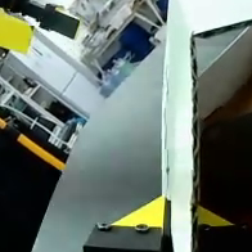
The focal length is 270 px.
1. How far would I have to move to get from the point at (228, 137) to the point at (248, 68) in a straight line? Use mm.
86 mm
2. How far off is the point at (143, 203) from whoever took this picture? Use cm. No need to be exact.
28 cm
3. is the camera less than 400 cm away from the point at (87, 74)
No
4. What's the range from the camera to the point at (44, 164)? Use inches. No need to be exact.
46 in
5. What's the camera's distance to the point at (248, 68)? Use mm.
232 mm
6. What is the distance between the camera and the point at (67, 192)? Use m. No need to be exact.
0.58 m
